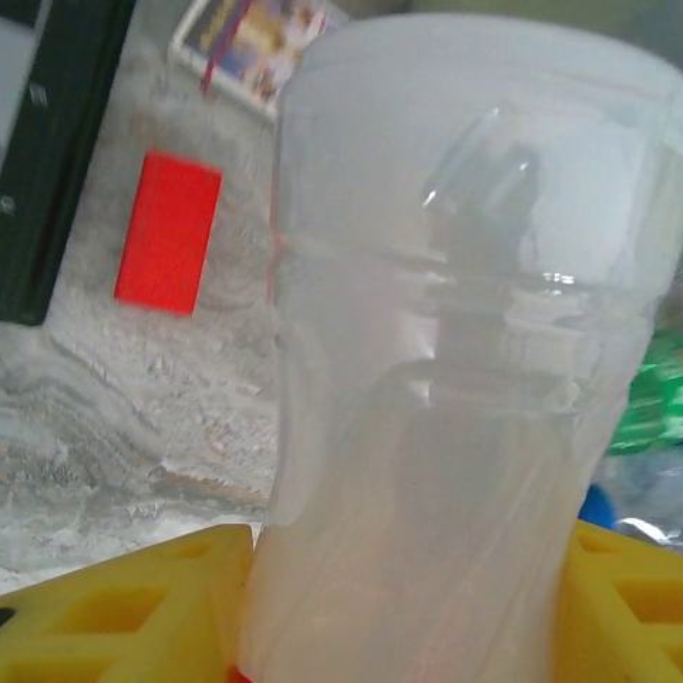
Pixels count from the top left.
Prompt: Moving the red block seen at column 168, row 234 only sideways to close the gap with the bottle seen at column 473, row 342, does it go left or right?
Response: right

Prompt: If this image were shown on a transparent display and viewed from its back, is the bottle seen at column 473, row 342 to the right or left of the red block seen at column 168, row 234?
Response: left

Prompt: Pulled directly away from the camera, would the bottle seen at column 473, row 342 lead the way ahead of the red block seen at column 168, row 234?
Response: no

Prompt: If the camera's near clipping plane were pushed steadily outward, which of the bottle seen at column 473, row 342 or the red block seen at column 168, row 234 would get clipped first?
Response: the bottle

